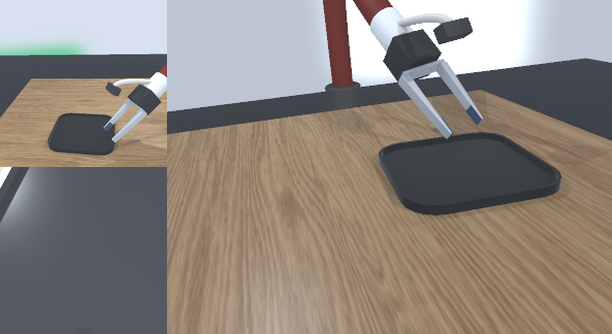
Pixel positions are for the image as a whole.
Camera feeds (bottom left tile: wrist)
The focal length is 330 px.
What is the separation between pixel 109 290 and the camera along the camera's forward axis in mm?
167

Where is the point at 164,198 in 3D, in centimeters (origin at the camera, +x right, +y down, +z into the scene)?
(4.6, -3.0, 19.2)

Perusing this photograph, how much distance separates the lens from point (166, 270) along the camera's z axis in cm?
17.3

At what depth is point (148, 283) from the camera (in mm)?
170

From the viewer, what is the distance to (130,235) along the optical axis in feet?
0.59

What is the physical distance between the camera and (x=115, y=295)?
16.6 centimetres

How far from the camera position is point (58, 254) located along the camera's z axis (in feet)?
0.57

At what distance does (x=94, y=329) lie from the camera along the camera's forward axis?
0.16 metres

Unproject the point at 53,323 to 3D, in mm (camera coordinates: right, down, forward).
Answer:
(-15, 35, 158)

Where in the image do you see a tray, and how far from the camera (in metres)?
(104,253), 0.175 metres

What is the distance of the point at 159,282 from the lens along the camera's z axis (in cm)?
17.0
